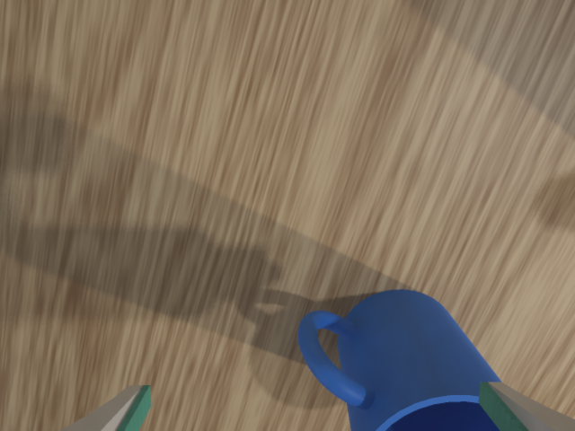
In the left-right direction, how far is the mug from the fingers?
4.3 centimetres right
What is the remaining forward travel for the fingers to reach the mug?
4.9 centimetres
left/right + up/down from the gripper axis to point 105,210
11.9 centimetres left, 3.7 centimetres up
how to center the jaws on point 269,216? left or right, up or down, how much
1.8 centimetres left, 3.3 centimetres up
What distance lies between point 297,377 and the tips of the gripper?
14.7 centimetres
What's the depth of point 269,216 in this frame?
21.9 centimetres
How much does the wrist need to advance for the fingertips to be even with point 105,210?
12.1 centimetres
